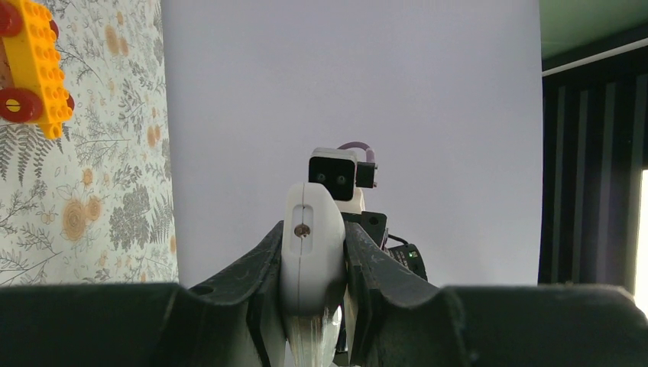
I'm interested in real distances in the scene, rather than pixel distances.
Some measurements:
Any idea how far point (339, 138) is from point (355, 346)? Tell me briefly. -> It comes to 72.3 centimeters.
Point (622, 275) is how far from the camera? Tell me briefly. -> Looks like 178.3 centimeters.
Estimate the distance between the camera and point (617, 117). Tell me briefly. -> It's 175.8 centimeters away.
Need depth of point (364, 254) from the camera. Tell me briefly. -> Approximately 10.2 centimeters.
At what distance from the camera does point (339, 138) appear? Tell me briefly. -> Approximately 79.8 centimeters.
